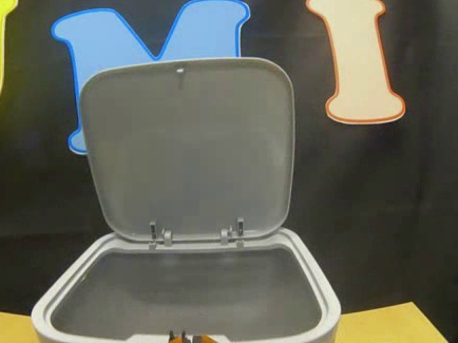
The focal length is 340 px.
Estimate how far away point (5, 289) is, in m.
0.633
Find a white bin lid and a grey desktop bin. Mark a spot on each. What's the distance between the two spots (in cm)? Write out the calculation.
White bin lid: at (187, 120), depth ≈ 29.5 cm
Grey desktop bin: at (202, 268), depth ≈ 35.0 cm
Offset in the image plane ≈ 16.4 cm
Depth offset = 35.0 − 29.5 = 5.5 cm
Total distance = √(offset in the image plane² + depth offset²) = √(16.4² + 5.5²) = 17.3 cm
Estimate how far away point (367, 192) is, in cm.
59.2
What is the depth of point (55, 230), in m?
0.605
